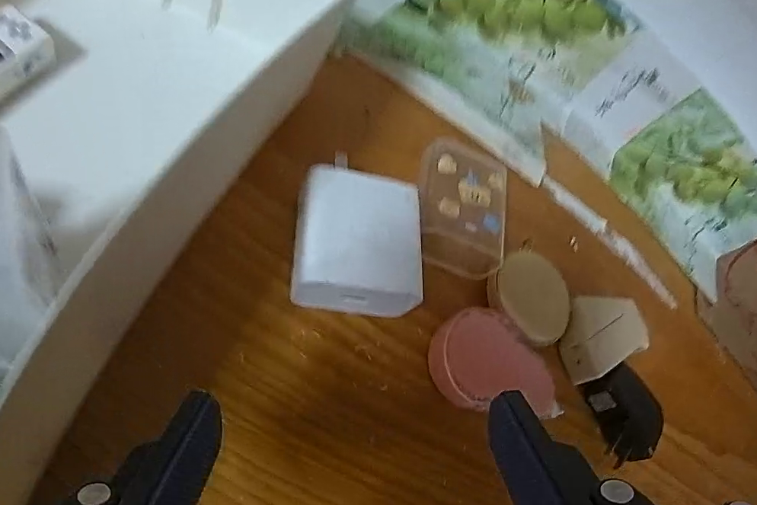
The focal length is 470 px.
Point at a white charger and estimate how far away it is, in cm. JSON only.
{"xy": [359, 224], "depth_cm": 19.7}
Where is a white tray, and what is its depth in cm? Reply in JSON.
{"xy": [194, 11], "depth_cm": 24.1}
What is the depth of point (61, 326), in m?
0.099
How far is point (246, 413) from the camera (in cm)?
18.4
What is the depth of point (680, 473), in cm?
25.4
